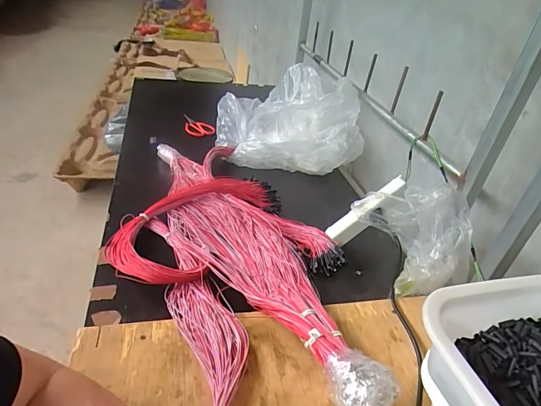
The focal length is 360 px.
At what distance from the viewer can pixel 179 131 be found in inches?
45.49

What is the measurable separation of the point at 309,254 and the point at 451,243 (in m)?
0.253

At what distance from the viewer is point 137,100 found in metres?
1.305

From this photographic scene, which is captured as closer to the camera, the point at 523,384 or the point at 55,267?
the point at 523,384

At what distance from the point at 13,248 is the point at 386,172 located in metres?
1.686

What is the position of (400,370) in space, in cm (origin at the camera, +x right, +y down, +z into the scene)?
(17.3, 22.3, 48.2)

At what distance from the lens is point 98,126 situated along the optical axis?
2.263m

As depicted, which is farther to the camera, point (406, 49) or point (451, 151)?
point (406, 49)

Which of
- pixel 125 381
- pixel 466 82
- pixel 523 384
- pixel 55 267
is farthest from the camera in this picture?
pixel 55 267

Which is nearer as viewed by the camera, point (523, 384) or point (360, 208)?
point (523, 384)

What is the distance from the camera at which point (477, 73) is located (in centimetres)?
66.8

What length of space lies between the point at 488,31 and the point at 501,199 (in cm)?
29.8

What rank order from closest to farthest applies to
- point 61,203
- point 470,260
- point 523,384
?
1. point 523,384
2. point 470,260
3. point 61,203

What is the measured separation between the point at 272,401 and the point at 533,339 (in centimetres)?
29.7

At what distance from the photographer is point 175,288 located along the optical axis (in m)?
0.591

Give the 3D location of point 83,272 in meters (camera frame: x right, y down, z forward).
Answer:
(-0.799, 0.296, 1.549)

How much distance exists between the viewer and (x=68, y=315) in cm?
136.4

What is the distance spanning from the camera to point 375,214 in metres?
0.720

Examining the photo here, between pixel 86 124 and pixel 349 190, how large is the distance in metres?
2.051

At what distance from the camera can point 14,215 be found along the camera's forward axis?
5.897 ft

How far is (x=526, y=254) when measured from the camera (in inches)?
22.96

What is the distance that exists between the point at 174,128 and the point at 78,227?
0.926 metres

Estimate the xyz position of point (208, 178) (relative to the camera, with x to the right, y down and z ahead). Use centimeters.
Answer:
(-14.4, -5.8, 84.8)
